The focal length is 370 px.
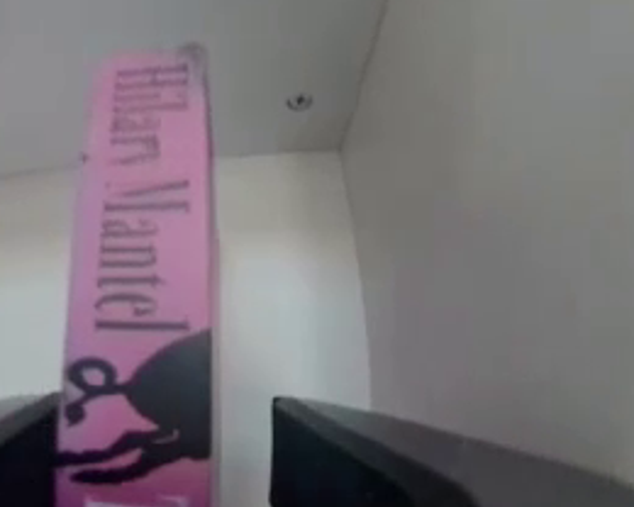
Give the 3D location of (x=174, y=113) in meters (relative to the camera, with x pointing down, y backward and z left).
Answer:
(-0.032, -0.075, 0.030)

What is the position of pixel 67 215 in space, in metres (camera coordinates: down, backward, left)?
(-0.026, -0.219, 0.175)

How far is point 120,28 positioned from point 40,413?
0.155 m

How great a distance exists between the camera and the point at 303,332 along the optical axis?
9.12 inches

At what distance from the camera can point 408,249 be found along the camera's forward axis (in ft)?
0.588

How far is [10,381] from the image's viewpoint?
7.28 inches

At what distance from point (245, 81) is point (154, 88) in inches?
4.67

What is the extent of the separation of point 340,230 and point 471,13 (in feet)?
0.528

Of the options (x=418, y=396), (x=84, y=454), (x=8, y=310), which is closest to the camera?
(x=84, y=454)

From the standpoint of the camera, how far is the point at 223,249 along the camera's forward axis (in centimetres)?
23.4

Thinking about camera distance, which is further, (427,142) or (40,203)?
(40,203)

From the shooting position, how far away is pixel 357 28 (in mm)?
164

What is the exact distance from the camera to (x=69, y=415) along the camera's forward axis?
63mm

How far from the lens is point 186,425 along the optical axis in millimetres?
62

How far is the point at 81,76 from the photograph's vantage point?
0.481 feet

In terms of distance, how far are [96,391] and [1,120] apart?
197mm

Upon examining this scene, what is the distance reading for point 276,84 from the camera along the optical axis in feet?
0.620

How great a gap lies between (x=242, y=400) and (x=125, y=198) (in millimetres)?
170

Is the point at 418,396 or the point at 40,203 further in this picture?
the point at 40,203

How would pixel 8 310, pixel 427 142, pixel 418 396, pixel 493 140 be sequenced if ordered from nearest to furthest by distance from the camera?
pixel 493 140, pixel 427 142, pixel 418 396, pixel 8 310

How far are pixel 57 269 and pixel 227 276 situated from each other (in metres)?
0.121

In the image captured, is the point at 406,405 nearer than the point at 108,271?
No

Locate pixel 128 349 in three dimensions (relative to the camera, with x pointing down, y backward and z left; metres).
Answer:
(0.020, -0.066, 0.036)
